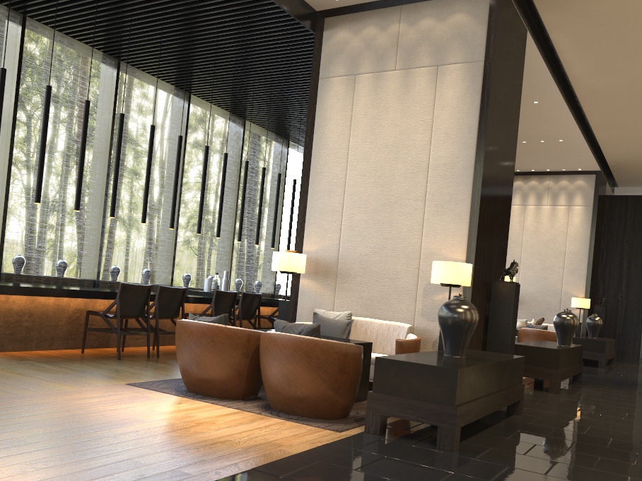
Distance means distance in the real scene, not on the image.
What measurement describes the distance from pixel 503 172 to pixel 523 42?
161 cm

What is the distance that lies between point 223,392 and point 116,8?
16.0 feet

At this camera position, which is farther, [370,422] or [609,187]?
[609,187]

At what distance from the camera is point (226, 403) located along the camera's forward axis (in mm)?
4686

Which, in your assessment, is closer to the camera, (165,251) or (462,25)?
(462,25)

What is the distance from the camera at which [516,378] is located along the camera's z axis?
5335mm

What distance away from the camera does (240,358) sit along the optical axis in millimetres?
4799

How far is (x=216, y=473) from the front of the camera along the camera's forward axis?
2.94 meters

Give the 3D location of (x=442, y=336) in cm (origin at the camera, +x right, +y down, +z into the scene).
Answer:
(94, 74, 483)

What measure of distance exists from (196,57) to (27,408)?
5.93 m

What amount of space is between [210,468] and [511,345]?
14.2 feet

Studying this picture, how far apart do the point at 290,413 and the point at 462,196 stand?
3.03 metres

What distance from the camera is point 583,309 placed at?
13951mm

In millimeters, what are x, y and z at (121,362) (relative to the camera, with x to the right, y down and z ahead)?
(-2064, 1262, 6348)

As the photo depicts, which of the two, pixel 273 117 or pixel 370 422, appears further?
pixel 273 117

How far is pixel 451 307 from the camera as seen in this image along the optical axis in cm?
476

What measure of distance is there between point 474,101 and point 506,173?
105cm

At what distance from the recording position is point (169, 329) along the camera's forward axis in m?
8.36

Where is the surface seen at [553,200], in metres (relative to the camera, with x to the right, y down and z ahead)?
(5.31, -0.89, 14.57)

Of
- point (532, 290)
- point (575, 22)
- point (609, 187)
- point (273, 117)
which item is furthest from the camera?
point (609, 187)

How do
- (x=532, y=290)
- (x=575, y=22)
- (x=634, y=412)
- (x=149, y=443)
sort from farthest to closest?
(x=532, y=290) → (x=575, y=22) → (x=634, y=412) → (x=149, y=443)

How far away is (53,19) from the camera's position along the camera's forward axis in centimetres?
777

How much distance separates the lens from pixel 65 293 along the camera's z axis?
6520mm
